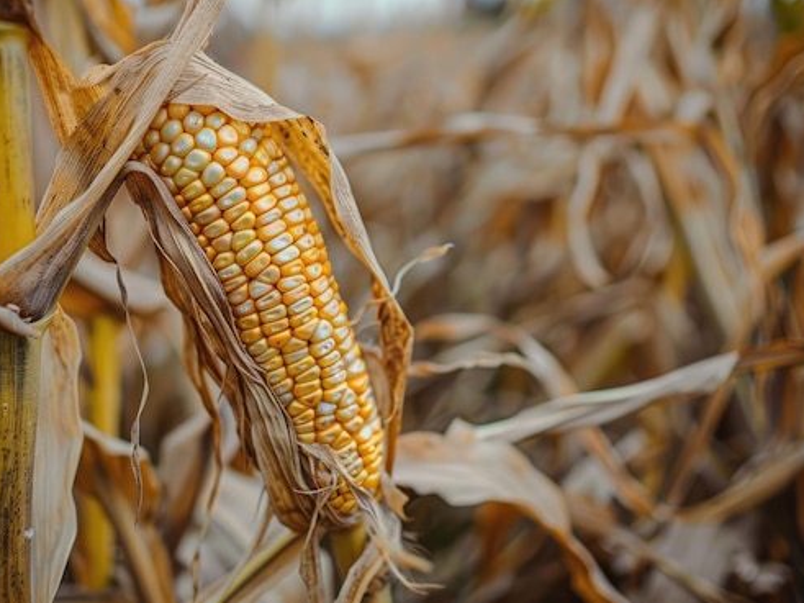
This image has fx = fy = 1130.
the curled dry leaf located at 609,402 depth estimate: 60 cm
